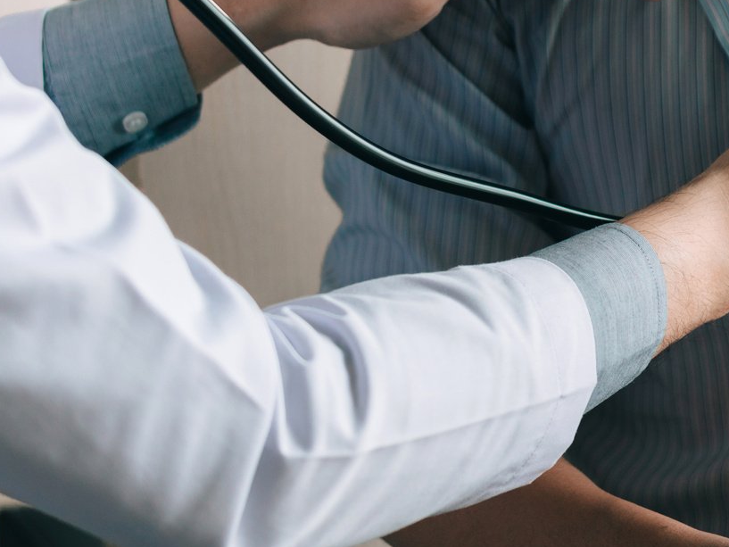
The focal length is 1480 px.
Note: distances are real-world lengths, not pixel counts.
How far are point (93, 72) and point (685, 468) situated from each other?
1.76 ft

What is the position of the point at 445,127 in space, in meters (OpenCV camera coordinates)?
(0.06, -0.11, 1.07)

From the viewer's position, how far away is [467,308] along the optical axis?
2.41ft

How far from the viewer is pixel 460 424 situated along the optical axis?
717 mm

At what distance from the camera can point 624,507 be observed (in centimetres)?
95

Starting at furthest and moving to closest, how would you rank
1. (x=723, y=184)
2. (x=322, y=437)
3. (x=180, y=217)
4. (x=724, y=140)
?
1. (x=180, y=217)
2. (x=724, y=140)
3. (x=723, y=184)
4. (x=322, y=437)

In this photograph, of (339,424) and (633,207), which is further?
(633,207)

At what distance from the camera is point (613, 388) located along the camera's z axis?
786 millimetres

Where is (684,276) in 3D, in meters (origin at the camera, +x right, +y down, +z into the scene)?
(0.17, 0.00, 0.77)

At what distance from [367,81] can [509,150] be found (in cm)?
12

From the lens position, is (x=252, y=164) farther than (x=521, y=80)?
Yes

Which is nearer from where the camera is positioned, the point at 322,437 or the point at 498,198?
the point at 322,437

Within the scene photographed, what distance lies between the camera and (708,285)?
0.78 metres

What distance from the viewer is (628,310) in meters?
0.76

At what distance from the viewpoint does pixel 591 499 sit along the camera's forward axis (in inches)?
38.0

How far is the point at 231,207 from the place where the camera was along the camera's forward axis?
1363mm

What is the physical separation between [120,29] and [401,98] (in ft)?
0.74

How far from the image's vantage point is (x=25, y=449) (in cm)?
65

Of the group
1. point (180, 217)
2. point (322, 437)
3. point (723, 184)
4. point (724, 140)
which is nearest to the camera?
point (322, 437)

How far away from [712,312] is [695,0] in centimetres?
31

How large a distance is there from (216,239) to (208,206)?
0.03m

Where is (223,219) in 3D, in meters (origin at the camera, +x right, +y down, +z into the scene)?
(-0.13, -0.05, 1.36)

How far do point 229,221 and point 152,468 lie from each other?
2.38 feet
